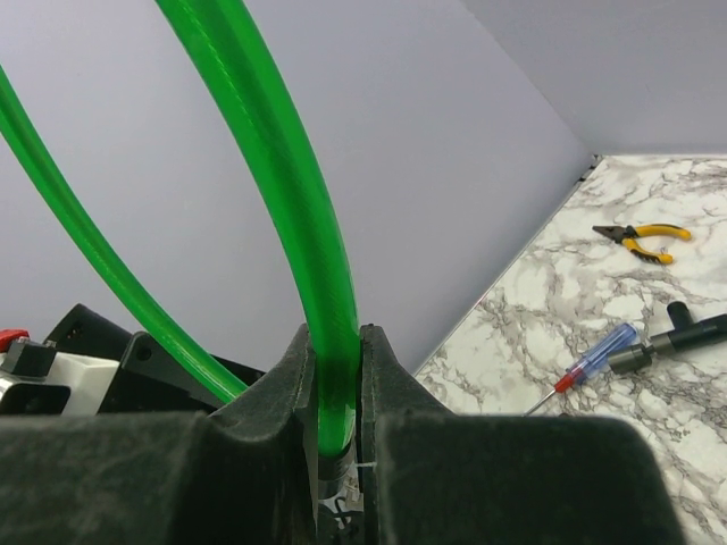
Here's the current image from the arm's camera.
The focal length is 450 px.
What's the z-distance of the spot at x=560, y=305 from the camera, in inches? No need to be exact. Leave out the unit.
27
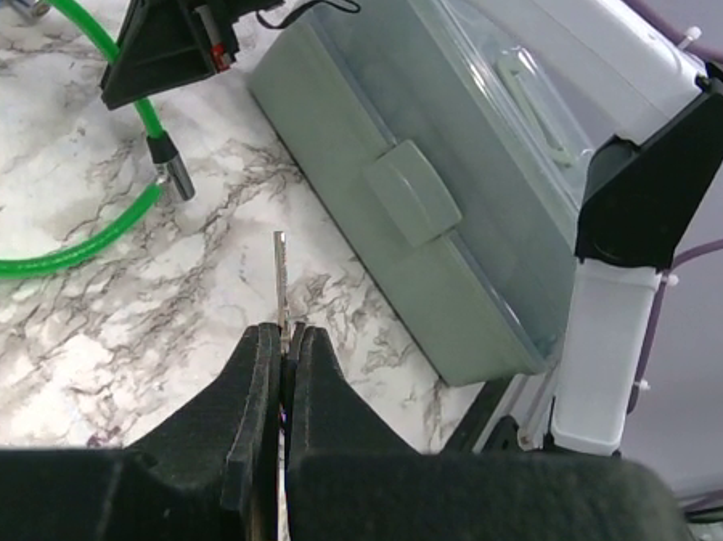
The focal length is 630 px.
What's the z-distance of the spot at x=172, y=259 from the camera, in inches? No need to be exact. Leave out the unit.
20
